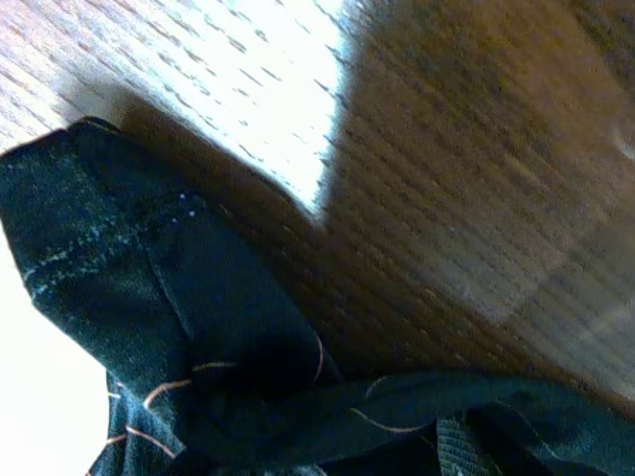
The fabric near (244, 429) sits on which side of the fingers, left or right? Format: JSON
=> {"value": "left"}
